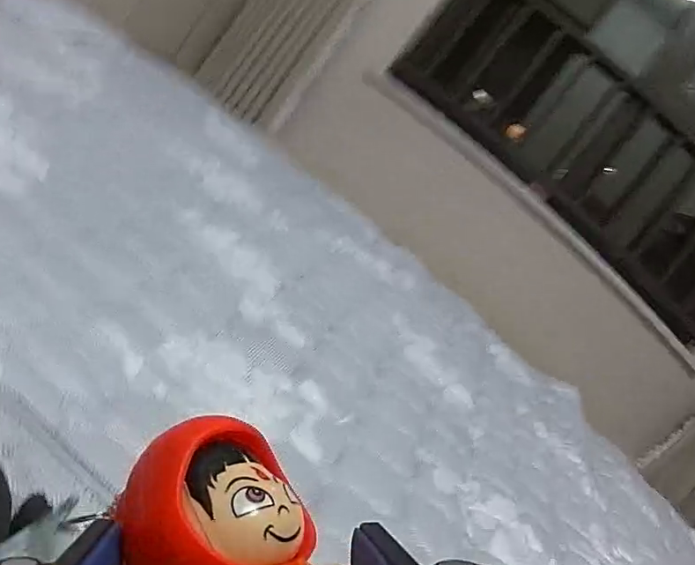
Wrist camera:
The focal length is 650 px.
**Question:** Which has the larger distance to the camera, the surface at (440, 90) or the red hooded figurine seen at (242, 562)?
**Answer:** surface at (440, 90)

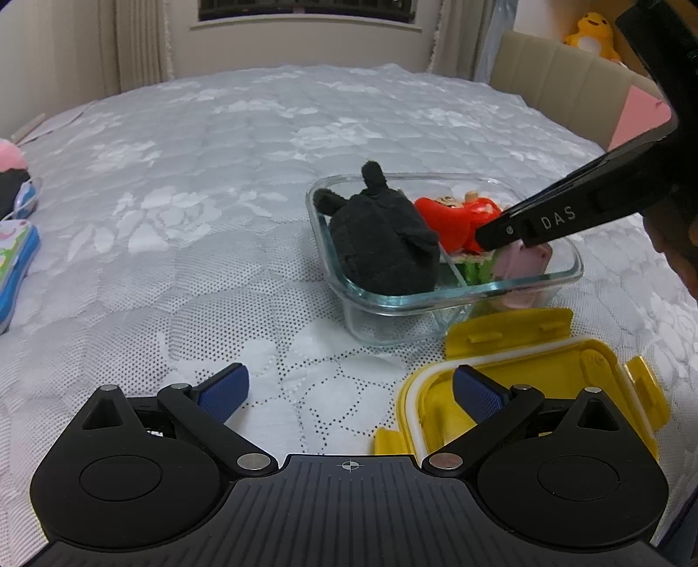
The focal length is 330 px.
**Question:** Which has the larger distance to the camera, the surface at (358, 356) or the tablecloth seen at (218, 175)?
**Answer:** tablecloth seen at (218, 175)

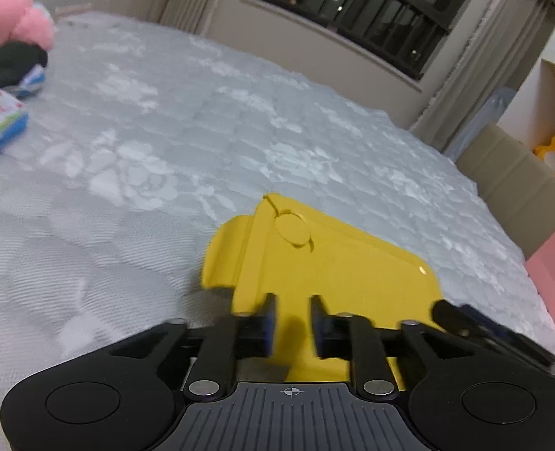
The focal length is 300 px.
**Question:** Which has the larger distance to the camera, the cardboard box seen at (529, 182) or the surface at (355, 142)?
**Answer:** cardboard box seen at (529, 182)

